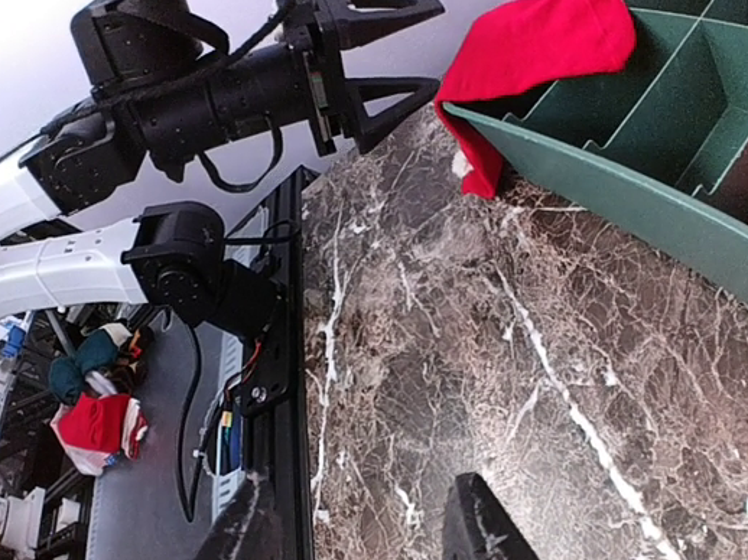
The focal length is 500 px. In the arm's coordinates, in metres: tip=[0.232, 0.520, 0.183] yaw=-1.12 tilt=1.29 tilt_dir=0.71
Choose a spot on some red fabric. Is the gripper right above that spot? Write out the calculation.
Red fabric: pixel (568, 33)
Going straight down, the gripper lands at: (616, 552)
Offset right in the picture ≈ 0.074 m (as if seen from straight overhead; perspective puts the point's pixel left of the landing spot)
Offset up in the picture ≈ 0.252 m
Picture right, in the arm's axes = (cos(yaw), sin(yaw)) = (cos(-1.12), sin(-1.12)) = (0.436, -0.900)
Picture up, in the arm's axes = (-sin(yaw), cos(yaw)) = (0.900, 0.436)
Move = offset right × picture right + offset up × picture up = 0.074 × (0.436, -0.900) + 0.252 × (0.900, 0.436) = (0.259, 0.043) m
Goal = tip + move = (0.232, 0.520) + (0.259, 0.043) = (0.491, 0.563) m
Length of the move = √(0.259² + 0.043²) = 0.263 m
Lined up (within 0.02 m)? 0.263 ≥ 0.02, so no
